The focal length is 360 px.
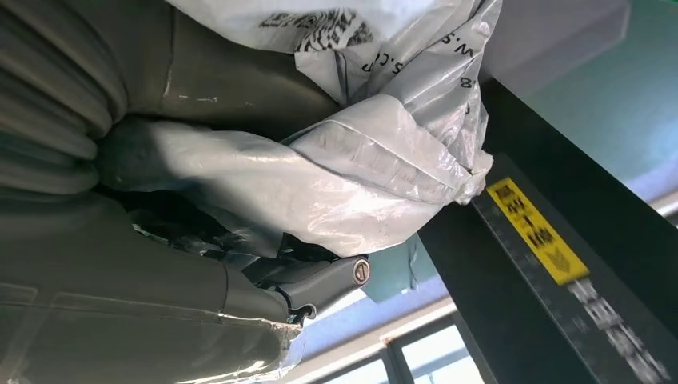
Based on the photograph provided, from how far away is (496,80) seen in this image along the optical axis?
34.6 cm

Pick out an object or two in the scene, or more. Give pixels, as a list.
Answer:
- mailer [384,171]

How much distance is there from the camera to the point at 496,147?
0.31 metres
